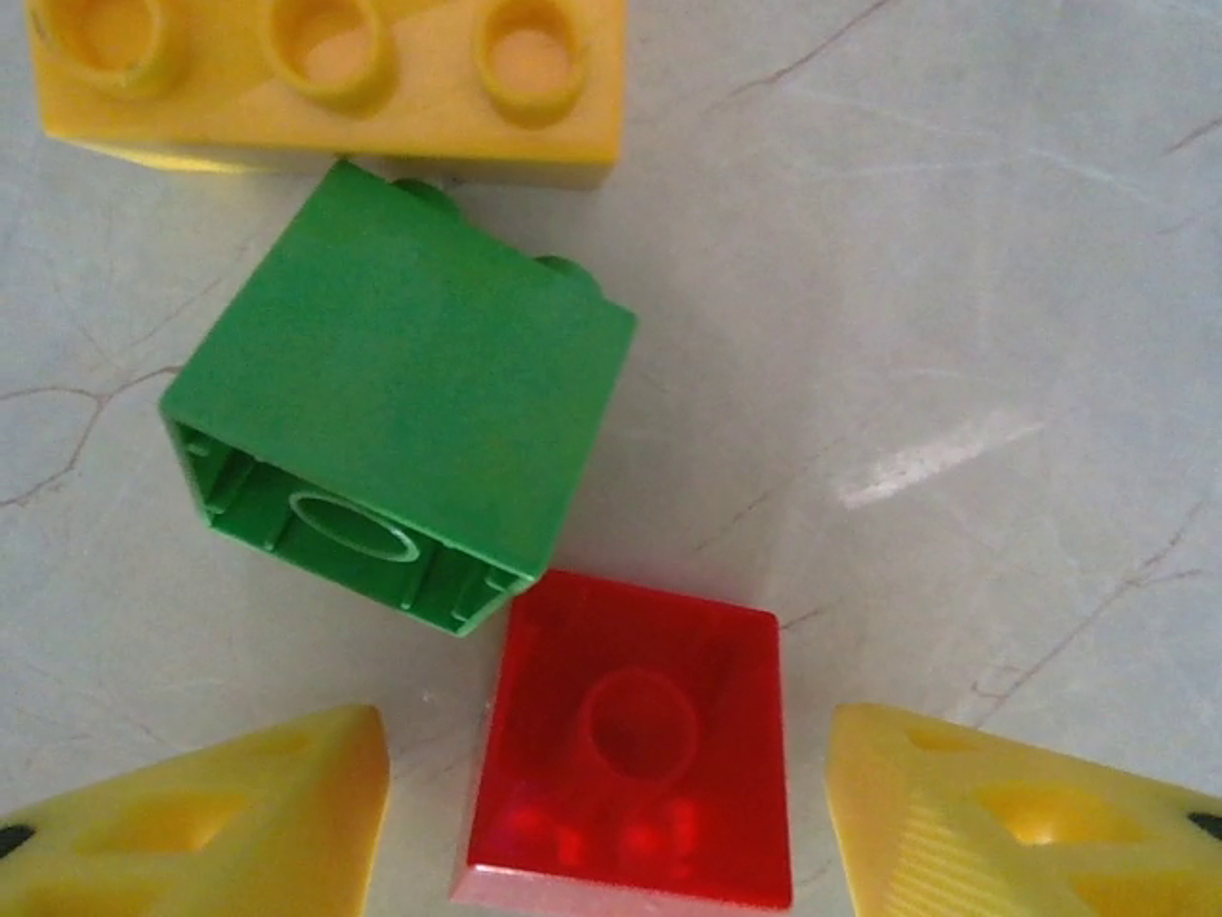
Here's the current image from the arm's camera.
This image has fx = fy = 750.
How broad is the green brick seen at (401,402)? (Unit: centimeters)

3.3 cm.

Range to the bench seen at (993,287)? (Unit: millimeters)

89 mm.

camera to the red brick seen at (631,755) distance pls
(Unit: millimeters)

76 mm.

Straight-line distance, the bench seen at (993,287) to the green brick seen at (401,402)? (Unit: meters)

0.070 m.

